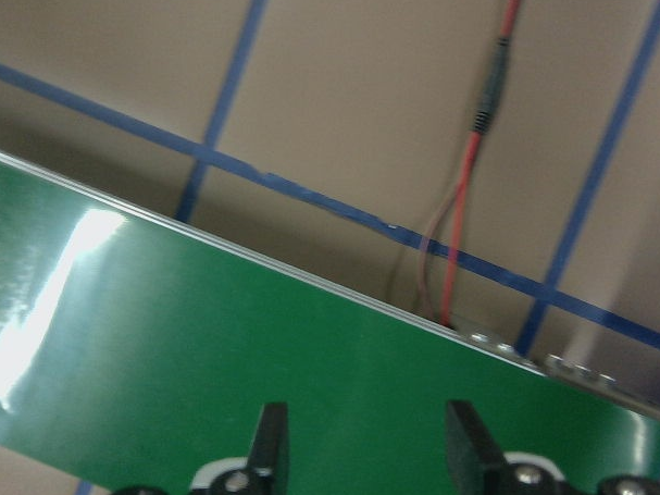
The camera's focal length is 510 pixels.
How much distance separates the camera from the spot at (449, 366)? About 0.260 m.
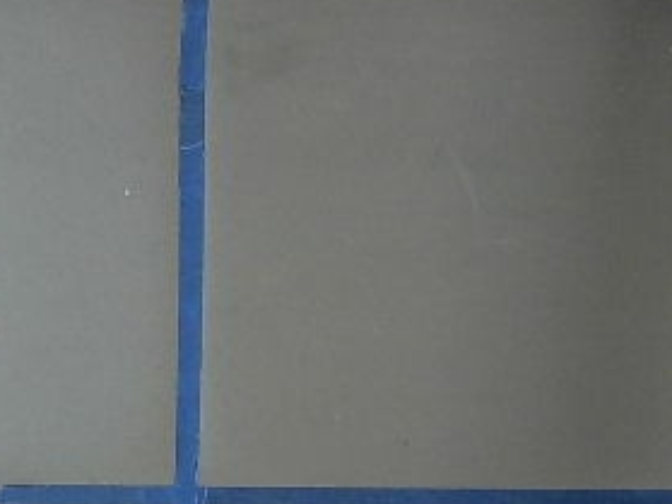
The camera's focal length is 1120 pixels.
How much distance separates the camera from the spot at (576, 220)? About 0.473 m.
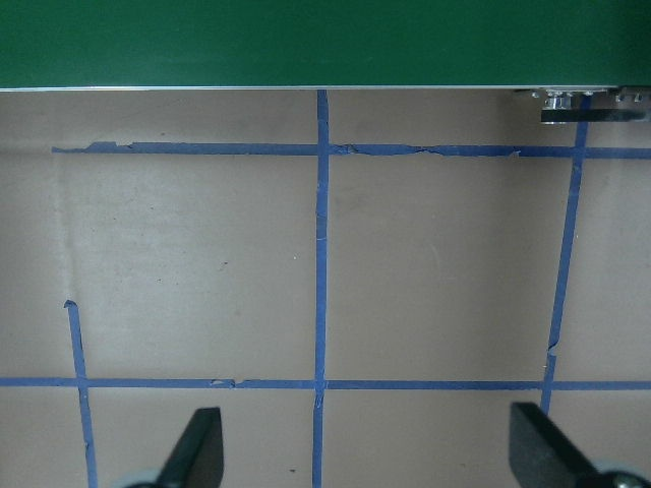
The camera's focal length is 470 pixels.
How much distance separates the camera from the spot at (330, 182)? About 0.446 m.
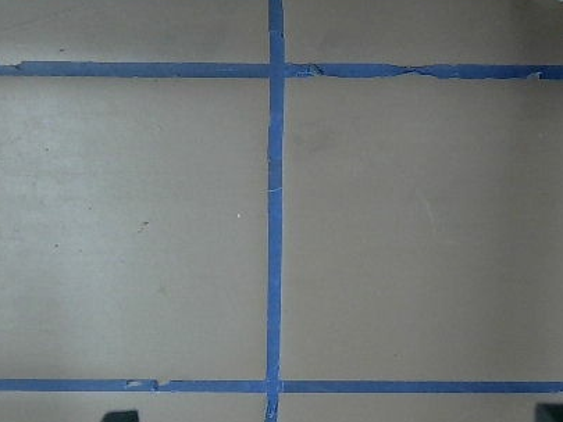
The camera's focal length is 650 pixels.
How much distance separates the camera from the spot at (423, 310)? About 0.490 m.
